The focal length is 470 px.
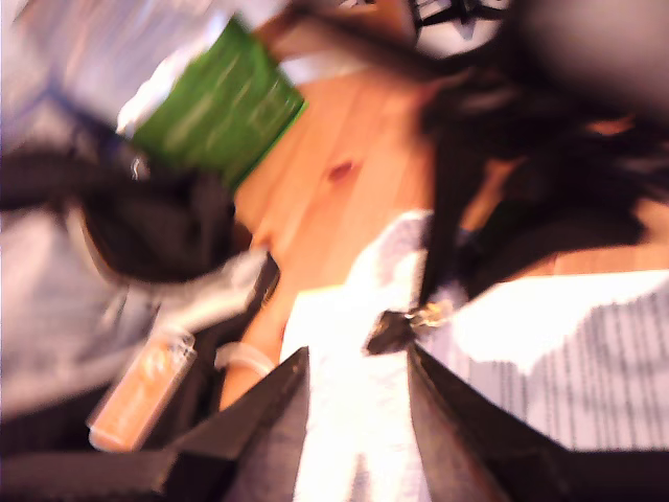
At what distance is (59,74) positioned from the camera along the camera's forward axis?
0.424 metres

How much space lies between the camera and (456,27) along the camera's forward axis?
3.516 ft

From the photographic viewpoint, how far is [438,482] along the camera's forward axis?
10.2cm

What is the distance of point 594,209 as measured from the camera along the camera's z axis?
13.6 cm

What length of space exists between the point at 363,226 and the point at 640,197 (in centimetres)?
29.1

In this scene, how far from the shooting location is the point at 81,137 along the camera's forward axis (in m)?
0.500

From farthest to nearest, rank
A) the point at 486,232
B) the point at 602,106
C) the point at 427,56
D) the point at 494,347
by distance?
the point at 494,347 → the point at 486,232 → the point at 427,56 → the point at 602,106

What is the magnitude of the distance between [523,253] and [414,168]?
29.6 centimetres

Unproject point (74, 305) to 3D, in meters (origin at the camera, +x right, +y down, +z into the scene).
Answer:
(-0.222, 0.041, 0.395)

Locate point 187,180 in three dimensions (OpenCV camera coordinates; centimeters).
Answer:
(-14.6, -7.2, 44.9)

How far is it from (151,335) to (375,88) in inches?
13.76

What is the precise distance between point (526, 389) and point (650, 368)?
69 mm

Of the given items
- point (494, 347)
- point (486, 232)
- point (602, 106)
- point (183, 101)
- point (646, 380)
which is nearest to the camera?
point (602, 106)

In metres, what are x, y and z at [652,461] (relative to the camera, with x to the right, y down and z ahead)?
(0.036, 0.024, 0.055)

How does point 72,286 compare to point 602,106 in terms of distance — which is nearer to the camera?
point 602,106

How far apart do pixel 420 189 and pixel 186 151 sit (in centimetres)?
23.5

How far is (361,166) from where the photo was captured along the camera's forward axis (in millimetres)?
471

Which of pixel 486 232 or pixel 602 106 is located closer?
pixel 602 106

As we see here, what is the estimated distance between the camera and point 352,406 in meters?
0.336

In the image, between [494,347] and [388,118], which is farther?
[388,118]

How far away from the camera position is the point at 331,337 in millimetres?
375

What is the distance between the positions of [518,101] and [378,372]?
249 millimetres

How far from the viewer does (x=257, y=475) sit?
0.282ft
